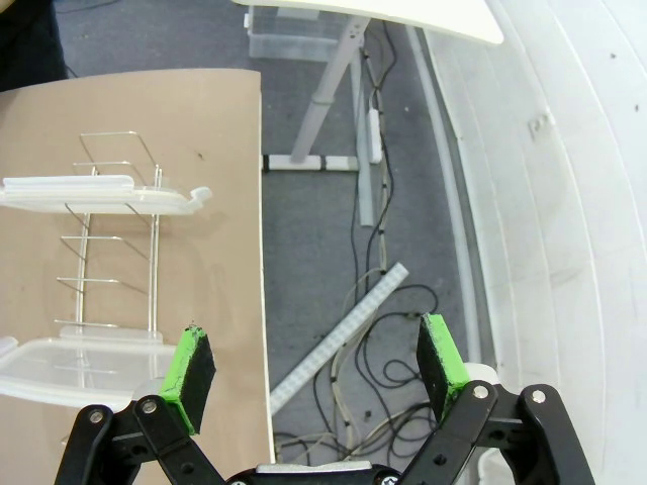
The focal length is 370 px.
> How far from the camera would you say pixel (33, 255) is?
343 mm.
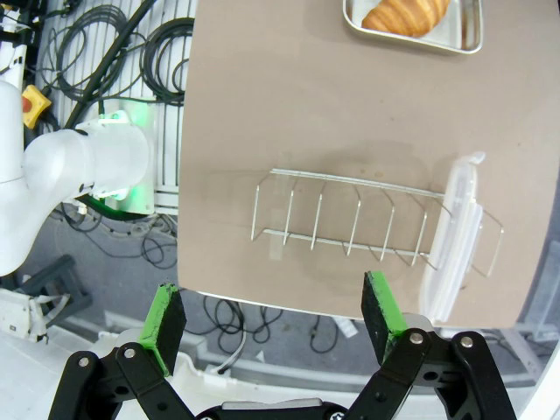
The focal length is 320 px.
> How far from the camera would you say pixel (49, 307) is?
1359 mm.
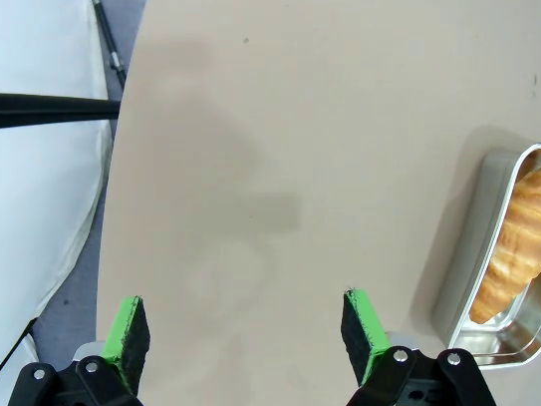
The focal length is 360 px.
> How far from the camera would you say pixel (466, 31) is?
232 mm.
